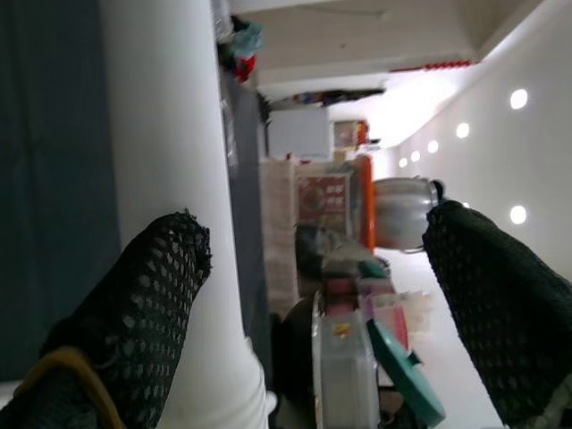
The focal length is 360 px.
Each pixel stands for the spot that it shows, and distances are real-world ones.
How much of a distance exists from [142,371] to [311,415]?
862mm

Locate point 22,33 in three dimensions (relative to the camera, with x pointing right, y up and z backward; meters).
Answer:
(-0.135, 0.091, -0.185)

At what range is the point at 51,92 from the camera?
20.1cm

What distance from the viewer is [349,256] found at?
3.596 ft

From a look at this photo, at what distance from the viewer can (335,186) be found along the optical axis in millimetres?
1089

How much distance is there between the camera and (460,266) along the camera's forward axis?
0.258 ft

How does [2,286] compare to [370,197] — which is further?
[370,197]

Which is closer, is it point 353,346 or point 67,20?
point 67,20

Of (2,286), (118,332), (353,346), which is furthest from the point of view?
(353,346)

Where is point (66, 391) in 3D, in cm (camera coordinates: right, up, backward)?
(-3.4, -2.8, -5.5)

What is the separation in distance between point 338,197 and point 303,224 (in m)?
0.135

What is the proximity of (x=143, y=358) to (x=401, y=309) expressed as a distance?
113.2 cm

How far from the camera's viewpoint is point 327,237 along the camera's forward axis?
42.85 inches

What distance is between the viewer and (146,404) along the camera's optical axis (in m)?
0.062

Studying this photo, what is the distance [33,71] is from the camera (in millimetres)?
191

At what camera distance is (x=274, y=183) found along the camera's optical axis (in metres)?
1.077

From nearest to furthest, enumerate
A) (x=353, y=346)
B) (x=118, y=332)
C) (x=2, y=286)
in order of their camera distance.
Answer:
(x=118, y=332), (x=2, y=286), (x=353, y=346)

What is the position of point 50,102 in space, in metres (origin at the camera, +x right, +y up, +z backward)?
(-0.132, 0.060, -0.201)

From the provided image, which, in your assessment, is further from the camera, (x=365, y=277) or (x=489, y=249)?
(x=365, y=277)

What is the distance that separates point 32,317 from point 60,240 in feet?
0.140

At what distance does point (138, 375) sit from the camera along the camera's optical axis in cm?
6.1

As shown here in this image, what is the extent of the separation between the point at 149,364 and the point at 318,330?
0.889 m
